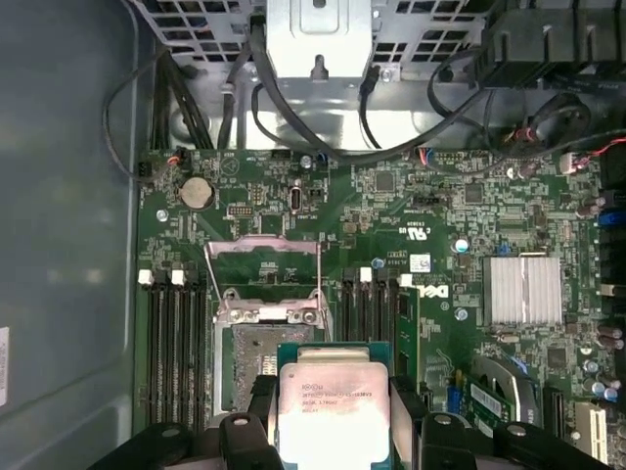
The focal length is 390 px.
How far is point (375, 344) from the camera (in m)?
0.159
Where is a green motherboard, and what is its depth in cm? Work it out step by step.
Position in the image: (398, 235)
Edge pixels: (137, 291), (596, 284)
Size in pixels = sqrt((596 - 137)**2 + (291 - 284)**2) = 459 px
Real size ~ 29.7 cm
Distance from the camera = focal length * real size / size in pixels = 390 * 29.7 / 459 = 25.2 cm
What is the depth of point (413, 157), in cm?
25.6
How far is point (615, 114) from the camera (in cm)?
25.0
